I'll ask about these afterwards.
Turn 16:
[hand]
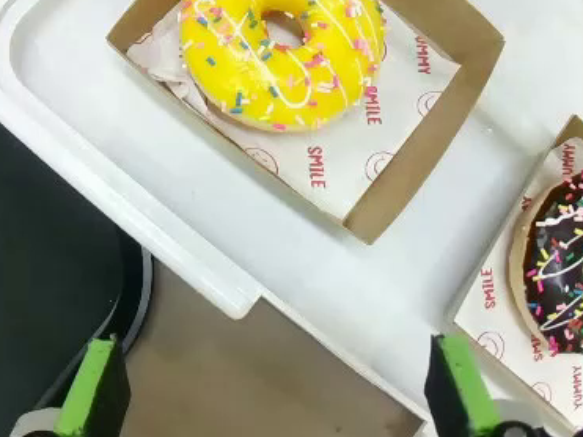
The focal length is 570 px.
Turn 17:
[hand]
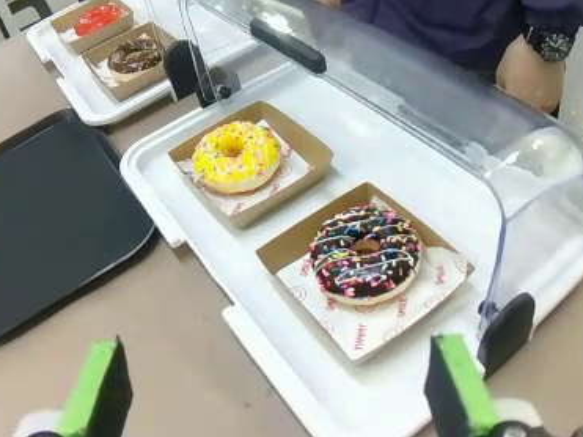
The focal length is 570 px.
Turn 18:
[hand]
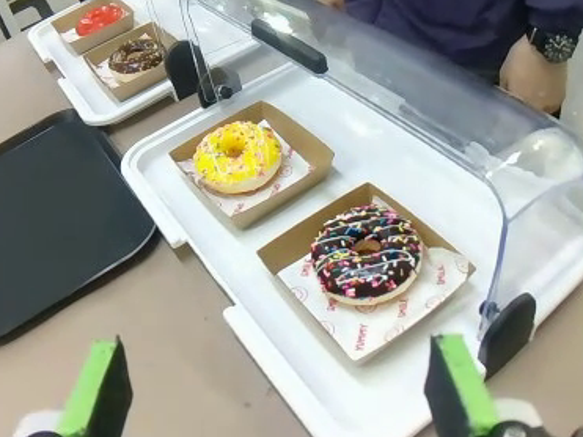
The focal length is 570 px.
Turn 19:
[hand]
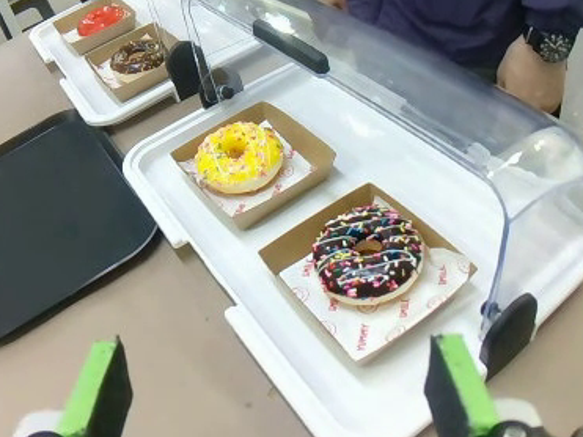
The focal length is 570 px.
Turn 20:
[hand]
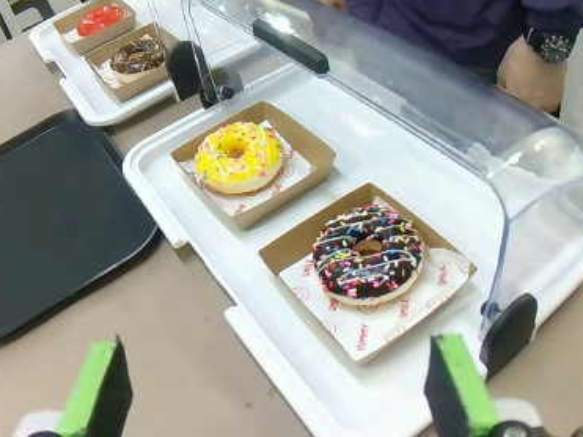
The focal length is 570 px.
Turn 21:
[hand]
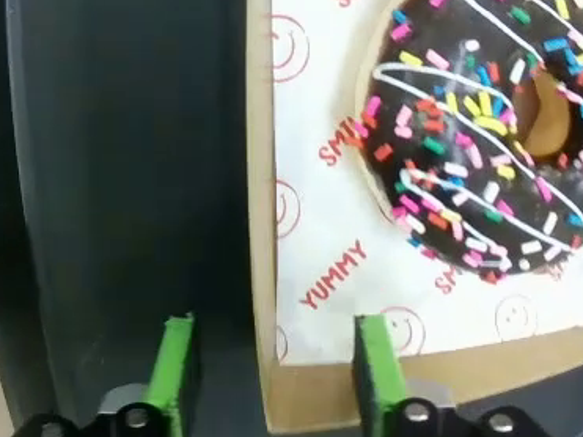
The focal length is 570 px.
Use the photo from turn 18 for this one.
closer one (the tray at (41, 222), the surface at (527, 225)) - The surface at (527, 225)
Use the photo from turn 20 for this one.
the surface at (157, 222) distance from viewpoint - 56 centimeters
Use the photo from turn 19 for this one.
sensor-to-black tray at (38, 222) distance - 63 centimeters
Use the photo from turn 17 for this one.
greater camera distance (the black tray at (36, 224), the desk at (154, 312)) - The black tray
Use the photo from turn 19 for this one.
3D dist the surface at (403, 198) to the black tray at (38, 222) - 42 centimeters
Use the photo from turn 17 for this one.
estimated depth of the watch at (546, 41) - 61 centimeters
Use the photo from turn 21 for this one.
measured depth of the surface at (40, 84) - 14 centimeters
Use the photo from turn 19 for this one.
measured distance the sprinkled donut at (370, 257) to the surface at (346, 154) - 17 centimeters
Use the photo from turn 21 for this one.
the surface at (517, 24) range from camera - 12 centimeters
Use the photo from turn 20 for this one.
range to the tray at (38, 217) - 63 centimeters
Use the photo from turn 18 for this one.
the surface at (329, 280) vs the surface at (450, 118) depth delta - 12 centimeters
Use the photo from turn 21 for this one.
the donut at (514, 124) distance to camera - 12 centimeters
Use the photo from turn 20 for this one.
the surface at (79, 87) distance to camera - 81 centimeters
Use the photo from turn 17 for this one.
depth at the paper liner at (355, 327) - 45 centimeters
